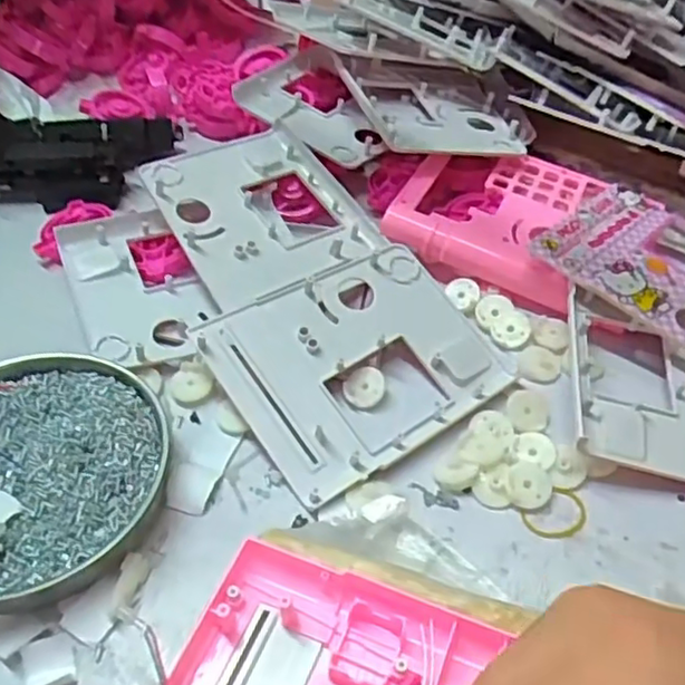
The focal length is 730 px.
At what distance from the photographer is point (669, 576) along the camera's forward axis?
0.328 metres

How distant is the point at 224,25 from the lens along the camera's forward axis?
2.181ft

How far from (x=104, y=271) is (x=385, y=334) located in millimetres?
175

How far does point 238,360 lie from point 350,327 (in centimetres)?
6.7

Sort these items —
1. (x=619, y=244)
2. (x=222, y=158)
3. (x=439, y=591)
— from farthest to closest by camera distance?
1. (x=222, y=158)
2. (x=619, y=244)
3. (x=439, y=591)

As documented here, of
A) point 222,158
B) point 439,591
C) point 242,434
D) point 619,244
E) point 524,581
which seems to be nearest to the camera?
point 439,591

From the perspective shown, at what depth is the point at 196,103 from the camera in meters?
0.574

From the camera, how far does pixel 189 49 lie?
630mm

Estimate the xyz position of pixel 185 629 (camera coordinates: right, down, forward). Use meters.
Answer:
(-0.067, 0.124, 0.313)

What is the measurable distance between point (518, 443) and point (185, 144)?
0.361m

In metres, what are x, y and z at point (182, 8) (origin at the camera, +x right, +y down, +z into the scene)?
(-0.145, -0.303, 0.660)

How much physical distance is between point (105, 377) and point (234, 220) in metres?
0.133

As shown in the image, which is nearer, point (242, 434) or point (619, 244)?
point (242, 434)

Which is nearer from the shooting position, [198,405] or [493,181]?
[198,405]

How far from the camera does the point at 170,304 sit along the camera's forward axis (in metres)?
0.434

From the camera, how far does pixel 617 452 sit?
35.3cm

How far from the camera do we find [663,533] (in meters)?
0.344

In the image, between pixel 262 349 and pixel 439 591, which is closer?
pixel 439 591

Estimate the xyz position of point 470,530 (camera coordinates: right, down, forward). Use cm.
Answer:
(6.1, 8.9, 34.6)

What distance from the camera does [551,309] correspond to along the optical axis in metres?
0.438

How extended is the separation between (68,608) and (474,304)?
27.5cm

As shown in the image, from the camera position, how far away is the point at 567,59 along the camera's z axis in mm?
538

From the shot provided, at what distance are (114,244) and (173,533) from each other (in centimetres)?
20.0
